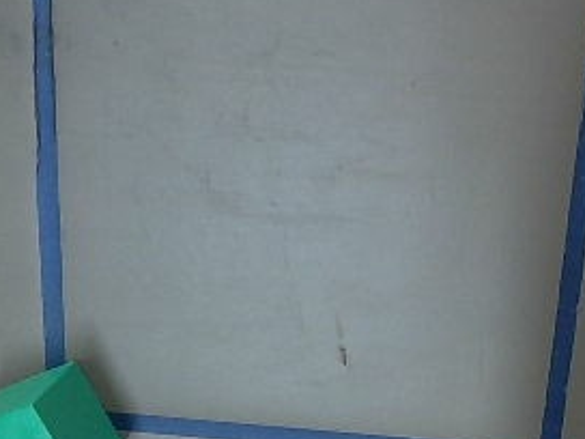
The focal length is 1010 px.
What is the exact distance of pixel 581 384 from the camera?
0.454 meters

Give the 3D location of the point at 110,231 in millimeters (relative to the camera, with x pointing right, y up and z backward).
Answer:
(-81, -6, -479)

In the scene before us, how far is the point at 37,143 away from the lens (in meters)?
0.475

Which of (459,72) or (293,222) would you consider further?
(293,222)

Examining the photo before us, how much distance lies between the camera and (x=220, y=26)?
0.446 m

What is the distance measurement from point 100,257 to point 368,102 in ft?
0.475

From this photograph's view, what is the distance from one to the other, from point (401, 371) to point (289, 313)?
0.059 metres

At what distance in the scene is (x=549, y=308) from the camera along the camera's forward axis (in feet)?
1.471

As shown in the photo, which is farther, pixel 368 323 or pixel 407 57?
pixel 368 323

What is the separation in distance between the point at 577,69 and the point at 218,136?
6.27 inches

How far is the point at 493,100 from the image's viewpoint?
431 millimetres

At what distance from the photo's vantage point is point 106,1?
0.453 meters

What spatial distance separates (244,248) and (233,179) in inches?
1.26

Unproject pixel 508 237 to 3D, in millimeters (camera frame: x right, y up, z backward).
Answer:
(96, -8, -444)

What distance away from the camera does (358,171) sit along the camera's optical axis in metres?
0.450

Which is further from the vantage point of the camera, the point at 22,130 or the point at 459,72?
the point at 22,130

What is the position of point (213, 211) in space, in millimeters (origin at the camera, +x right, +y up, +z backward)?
(-35, 3, -468)

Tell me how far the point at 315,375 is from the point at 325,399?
0.013 meters

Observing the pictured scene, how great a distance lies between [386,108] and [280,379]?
139 millimetres

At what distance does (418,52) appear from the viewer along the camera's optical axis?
433mm

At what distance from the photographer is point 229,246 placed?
18.52 inches
